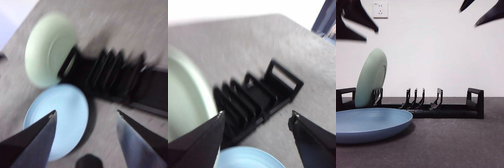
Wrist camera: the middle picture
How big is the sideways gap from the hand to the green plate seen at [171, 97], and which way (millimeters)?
145 mm to the left
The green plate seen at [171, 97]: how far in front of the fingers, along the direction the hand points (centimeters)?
13.7 cm
